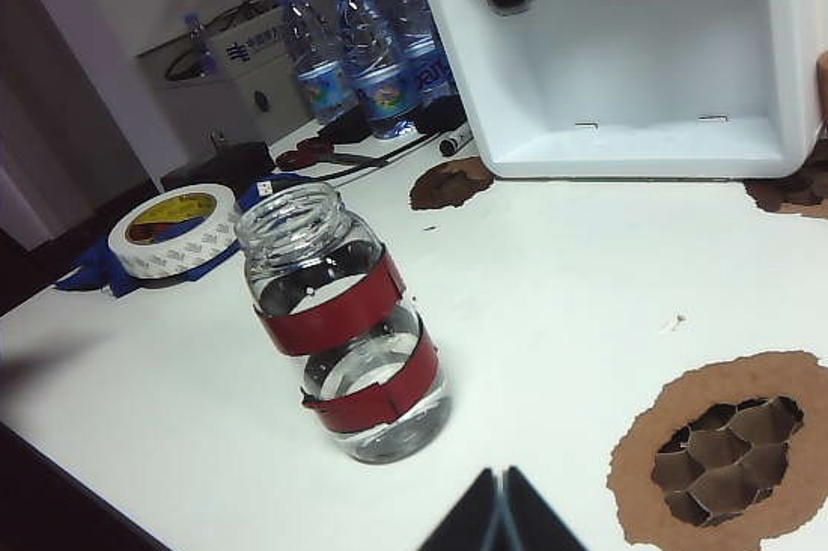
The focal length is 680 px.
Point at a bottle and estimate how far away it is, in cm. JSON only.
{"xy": [377, 66], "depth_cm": 72.0}
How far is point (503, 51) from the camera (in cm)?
51.8
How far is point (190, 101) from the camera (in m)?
2.078
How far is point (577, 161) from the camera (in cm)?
50.6
